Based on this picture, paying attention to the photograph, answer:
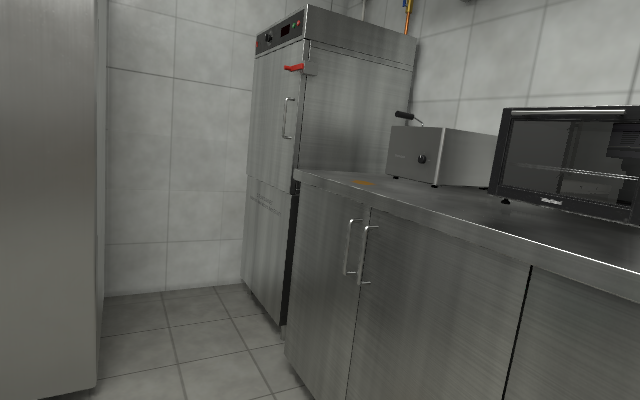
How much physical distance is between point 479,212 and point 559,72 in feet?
2.41

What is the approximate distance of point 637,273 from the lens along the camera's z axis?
460mm

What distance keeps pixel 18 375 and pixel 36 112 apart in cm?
81.7

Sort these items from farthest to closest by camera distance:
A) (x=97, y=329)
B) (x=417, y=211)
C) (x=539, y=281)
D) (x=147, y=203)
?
1. (x=147, y=203)
2. (x=97, y=329)
3. (x=417, y=211)
4. (x=539, y=281)

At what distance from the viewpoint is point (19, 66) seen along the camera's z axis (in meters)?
0.98

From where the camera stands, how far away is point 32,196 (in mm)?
1055

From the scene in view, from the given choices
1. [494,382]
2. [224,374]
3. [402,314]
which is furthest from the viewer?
[224,374]

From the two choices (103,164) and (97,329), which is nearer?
(97,329)

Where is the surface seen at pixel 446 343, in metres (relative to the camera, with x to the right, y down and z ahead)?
(0.267, 0.303, 0.760)

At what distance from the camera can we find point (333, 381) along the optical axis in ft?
3.78

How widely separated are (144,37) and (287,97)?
0.89 metres

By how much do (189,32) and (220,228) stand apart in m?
1.10

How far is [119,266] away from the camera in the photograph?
1.96m

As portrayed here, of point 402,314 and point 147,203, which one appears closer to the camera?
point 402,314

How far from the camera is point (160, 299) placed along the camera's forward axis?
6.559ft

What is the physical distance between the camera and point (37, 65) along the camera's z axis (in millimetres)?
1001

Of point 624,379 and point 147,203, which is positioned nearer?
point 624,379

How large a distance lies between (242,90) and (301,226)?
3.600ft

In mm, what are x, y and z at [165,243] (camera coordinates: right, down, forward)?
(-880, 248, 2052)

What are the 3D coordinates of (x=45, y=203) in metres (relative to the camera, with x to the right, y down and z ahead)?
(-0.817, 0.010, 1.073)

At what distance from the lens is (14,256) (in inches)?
41.85

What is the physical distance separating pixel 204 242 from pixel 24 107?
49.95 inches

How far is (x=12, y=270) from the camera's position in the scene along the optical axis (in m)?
1.07
